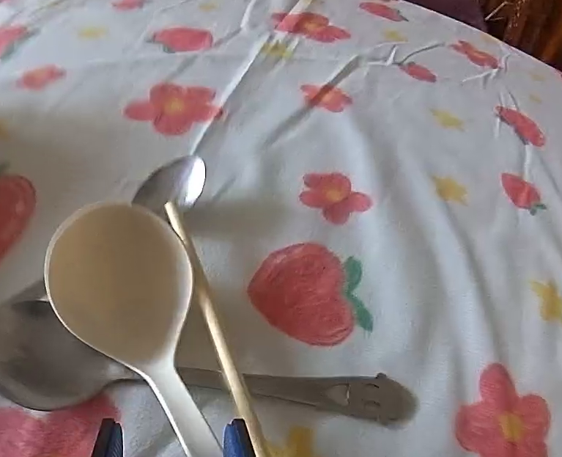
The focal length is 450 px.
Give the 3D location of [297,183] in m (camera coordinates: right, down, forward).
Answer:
(0.009, -0.023, 0.229)

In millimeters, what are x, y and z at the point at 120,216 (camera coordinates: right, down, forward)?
(-60, -6, 164)

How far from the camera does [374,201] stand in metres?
0.231

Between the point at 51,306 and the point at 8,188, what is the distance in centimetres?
9.1

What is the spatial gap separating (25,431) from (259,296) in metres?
0.105

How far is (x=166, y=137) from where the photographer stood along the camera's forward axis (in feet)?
0.787

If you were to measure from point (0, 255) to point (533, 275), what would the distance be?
26.9 cm

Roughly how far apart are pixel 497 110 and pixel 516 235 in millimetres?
147

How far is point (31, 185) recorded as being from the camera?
0.205m

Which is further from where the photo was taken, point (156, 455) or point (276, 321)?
point (276, 321)

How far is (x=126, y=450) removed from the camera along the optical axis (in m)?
0.131

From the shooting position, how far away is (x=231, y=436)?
10.2 centimetres

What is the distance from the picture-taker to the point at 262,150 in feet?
0.797

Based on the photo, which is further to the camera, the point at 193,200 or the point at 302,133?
the point at 302,133

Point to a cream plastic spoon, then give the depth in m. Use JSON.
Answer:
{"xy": [119, 276], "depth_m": 0.155}

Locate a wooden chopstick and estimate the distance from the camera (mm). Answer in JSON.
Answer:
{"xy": [212, 313], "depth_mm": 164}

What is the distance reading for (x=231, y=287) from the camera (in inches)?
7.15

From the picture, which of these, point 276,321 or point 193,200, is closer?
point 276,321

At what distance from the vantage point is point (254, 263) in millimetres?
191
